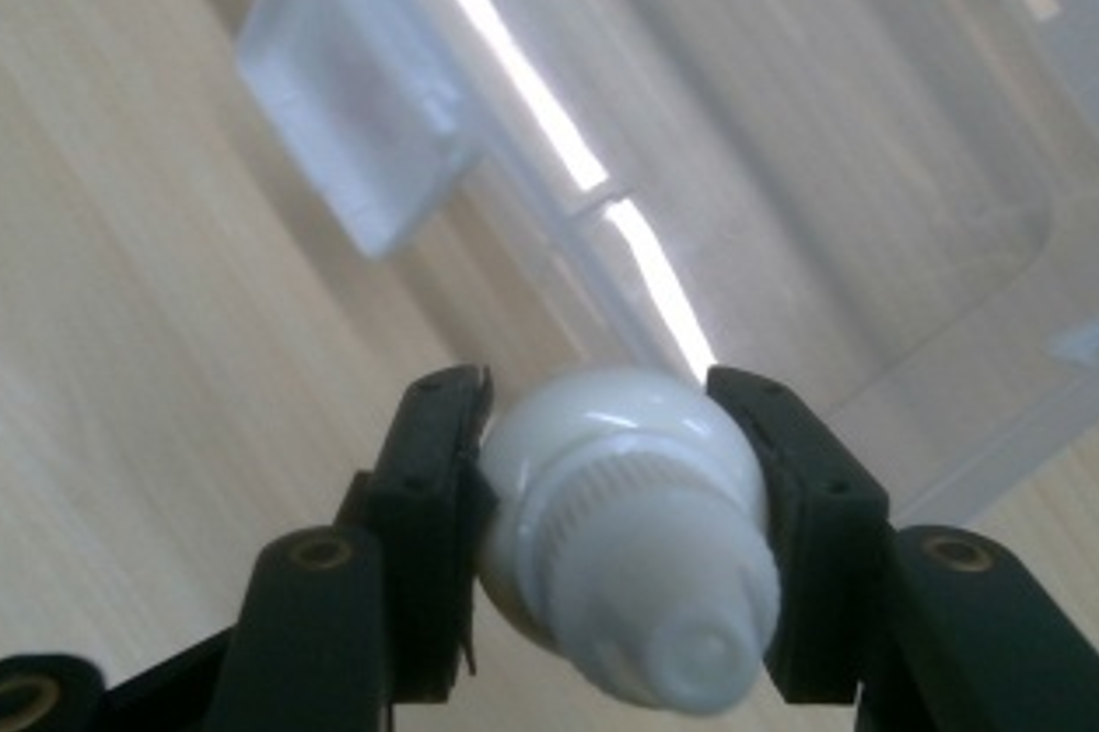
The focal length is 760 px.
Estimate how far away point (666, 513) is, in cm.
7.0
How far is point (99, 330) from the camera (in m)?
0.250
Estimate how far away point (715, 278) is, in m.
0.263
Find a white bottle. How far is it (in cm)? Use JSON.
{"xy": [628, 562], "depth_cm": 6.8}
